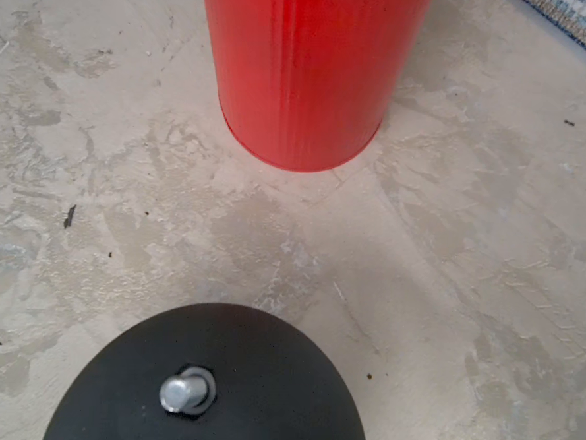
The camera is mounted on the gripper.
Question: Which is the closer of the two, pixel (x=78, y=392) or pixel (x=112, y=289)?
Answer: pixel (x=78, y=392)

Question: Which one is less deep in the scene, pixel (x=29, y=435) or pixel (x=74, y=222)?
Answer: pixel (x=29, y=435)

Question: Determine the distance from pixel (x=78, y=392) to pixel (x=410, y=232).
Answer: 191 millimeters

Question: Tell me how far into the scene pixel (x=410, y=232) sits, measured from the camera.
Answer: 265 millimeters

